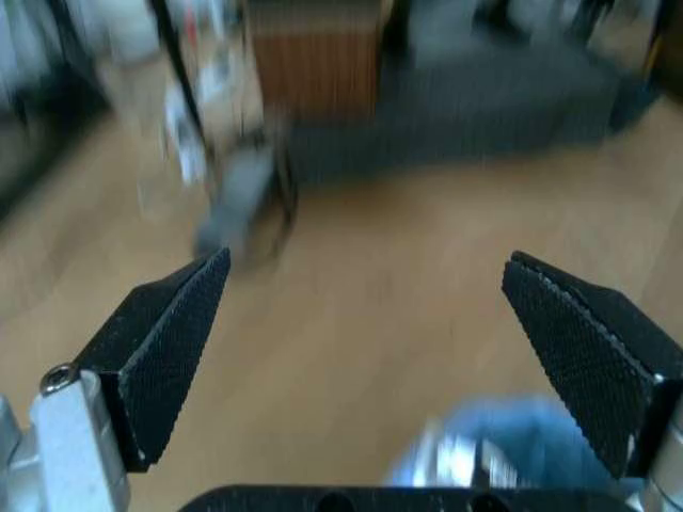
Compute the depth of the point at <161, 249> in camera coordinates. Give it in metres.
0.908

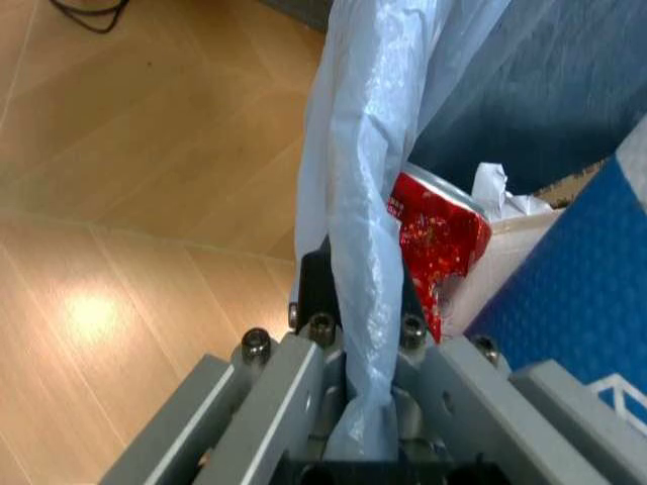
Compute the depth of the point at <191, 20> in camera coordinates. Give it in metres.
0.907

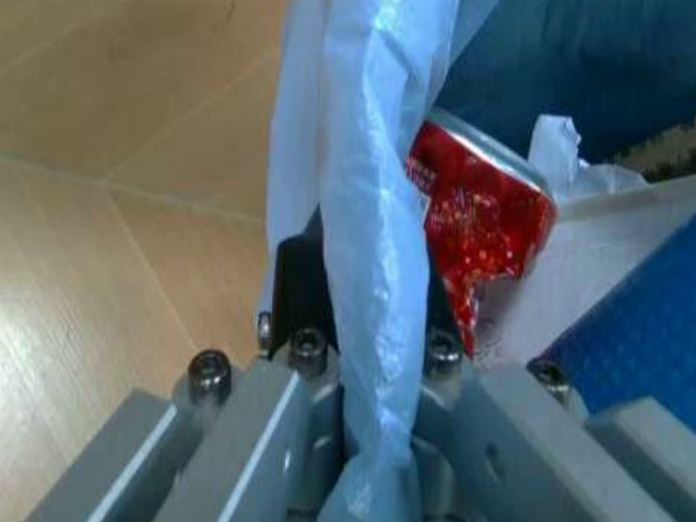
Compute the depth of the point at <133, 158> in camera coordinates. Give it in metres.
0.526

